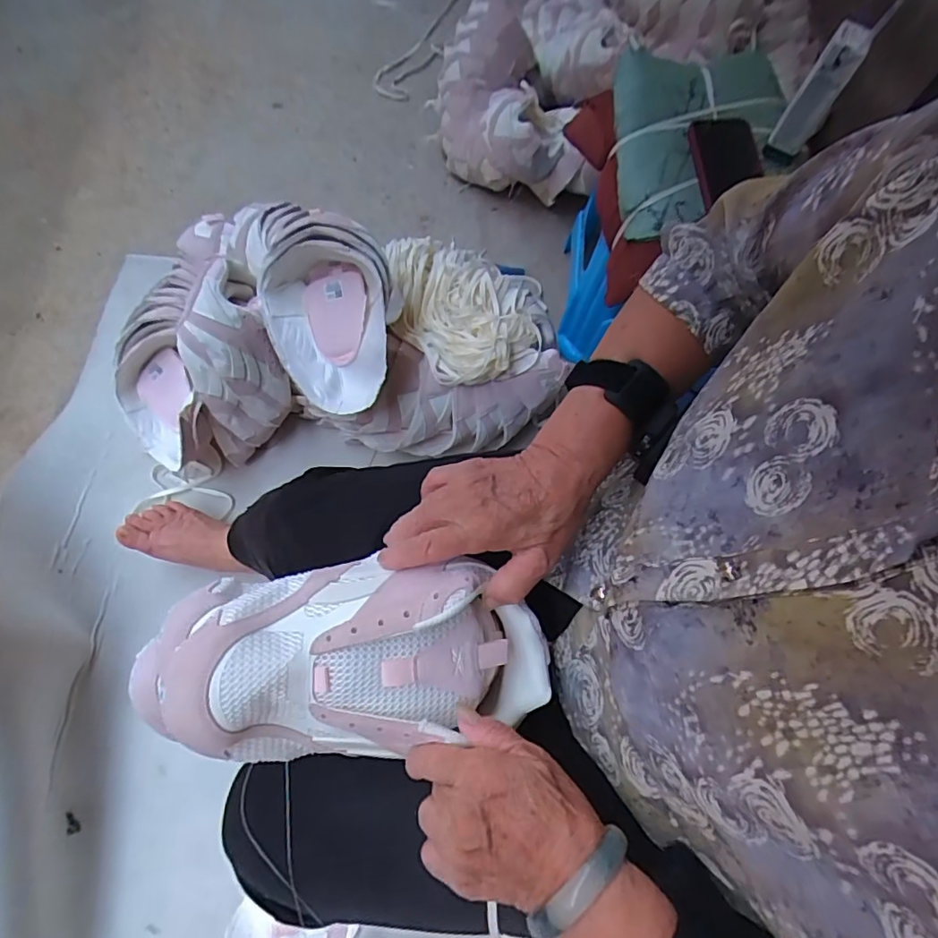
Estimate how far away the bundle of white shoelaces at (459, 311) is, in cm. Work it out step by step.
Endpoints: (390, 327), (552, 327)
Actual size ≈ 24.0 cm
Size in pixels = 552 - 390 = 162 px
Focal length ≈ 540 px
Depth = focal length × actual size / size in pixels = 540 × 24.0 / 162 = 80.0 cm
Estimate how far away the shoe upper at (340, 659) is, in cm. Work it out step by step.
Endpoints: (127, 691), (542, 632)
Actual size ≈ 27.3 cm
Size in pixels = √((542 - 127)² + (691 - 632)²) = 419 px
Depth = focal length × actual size / size in pixels = 540 × 27.3 / 419 = 35.2 cm
